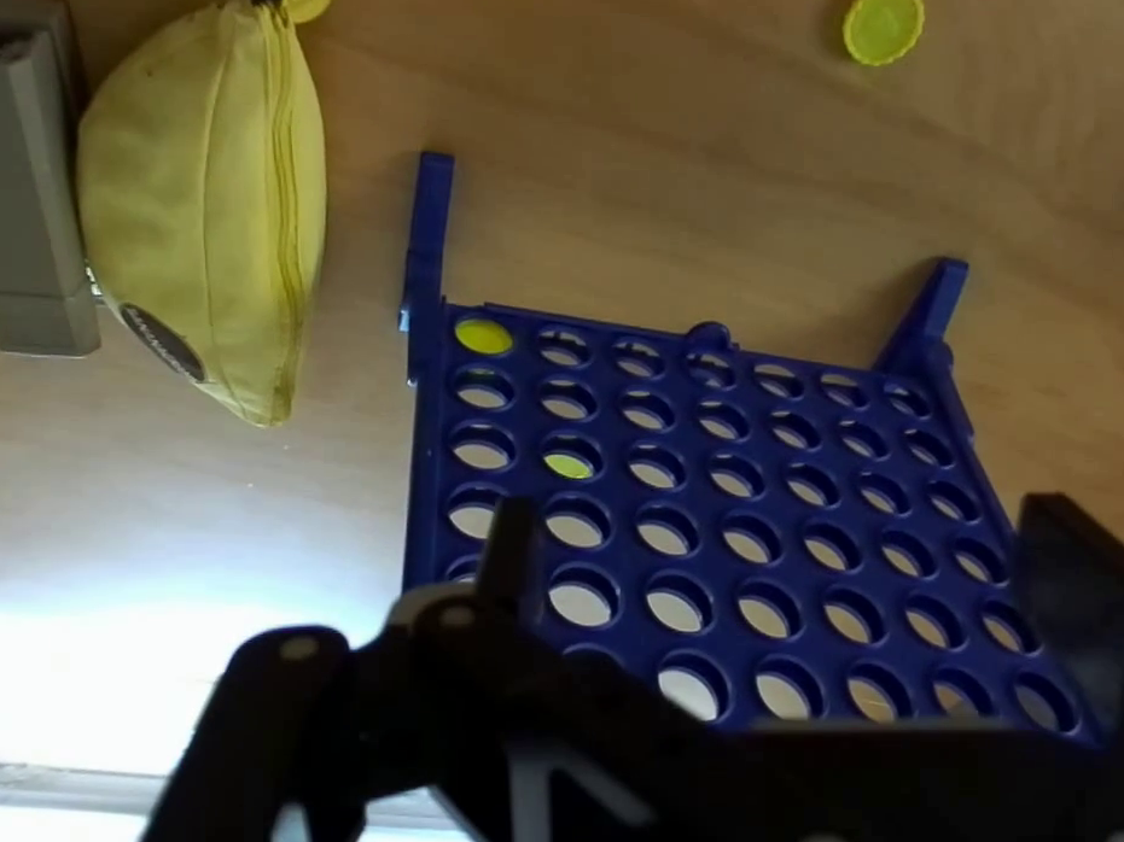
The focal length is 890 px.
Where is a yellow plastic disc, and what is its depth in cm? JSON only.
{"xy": [881, 27], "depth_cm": 35.6}
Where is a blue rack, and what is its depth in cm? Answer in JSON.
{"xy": [780, 533], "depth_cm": 34.4}
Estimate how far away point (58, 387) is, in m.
0.468
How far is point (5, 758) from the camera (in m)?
0.628
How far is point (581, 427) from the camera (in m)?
0.355
